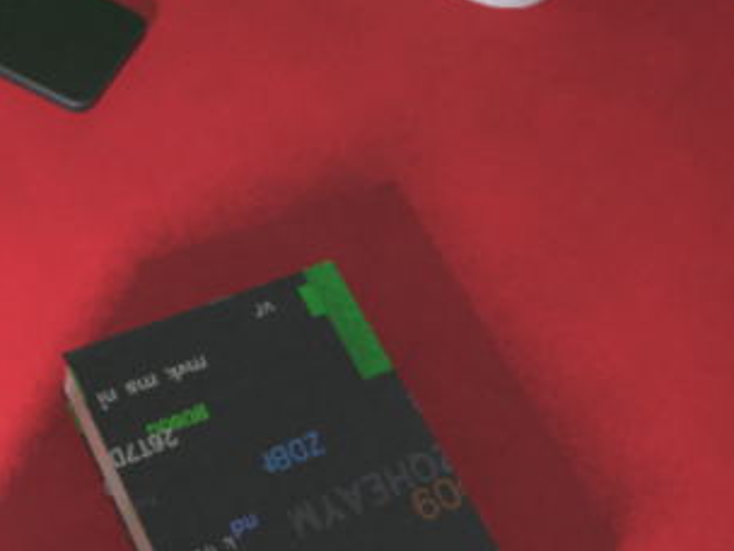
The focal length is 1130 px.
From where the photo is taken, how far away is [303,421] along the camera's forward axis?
1.471 feet

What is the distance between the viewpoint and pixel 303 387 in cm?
45.6

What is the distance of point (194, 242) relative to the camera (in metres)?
0.517

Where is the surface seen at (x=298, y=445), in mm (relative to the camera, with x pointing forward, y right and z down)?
(442, -27, 67)

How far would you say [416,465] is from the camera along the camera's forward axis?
1.482 feet

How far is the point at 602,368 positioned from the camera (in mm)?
540

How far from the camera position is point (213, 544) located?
41.3 centimetres

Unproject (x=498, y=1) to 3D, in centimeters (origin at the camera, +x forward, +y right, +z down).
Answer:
(64.6, 7.3, -15.2)

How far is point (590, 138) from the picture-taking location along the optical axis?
0.615m

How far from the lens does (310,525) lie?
427 millimetres

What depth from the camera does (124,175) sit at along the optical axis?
52.6 cm
